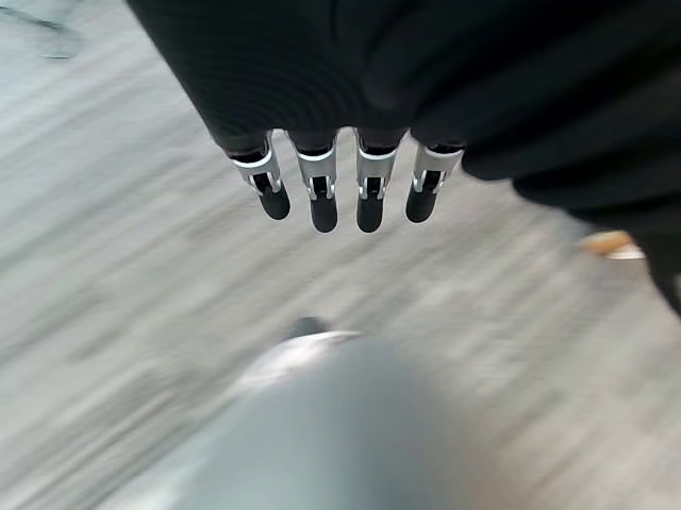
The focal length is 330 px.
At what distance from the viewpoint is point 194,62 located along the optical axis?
6.5cm

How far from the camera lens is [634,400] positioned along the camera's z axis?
67.6 centimetres

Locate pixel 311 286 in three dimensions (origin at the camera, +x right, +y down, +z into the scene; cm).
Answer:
(-6.6, 2.4, 59.9)

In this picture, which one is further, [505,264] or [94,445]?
[505,264]

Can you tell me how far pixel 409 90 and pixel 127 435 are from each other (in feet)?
2.09

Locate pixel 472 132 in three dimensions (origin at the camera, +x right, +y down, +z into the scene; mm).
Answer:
(26, -30, 70)

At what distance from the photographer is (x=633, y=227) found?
0.338 feet

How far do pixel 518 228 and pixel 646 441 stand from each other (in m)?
0.50

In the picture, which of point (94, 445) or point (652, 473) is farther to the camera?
point (652, 473)

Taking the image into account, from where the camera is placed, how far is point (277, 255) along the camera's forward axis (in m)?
0.60

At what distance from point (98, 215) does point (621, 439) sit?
3.479 ft

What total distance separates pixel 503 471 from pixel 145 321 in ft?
2.20

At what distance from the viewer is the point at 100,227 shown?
0.57 m

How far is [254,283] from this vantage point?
58.8 centimetres

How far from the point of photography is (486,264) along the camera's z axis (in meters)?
0.67

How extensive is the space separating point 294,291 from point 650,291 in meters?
0.78

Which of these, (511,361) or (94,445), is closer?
(94,445)

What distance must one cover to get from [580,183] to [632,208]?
2.8cm

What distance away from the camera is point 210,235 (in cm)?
59.5

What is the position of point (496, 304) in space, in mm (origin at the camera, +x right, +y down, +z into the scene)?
(289, 61, 652)

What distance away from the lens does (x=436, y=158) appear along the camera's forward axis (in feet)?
0.51
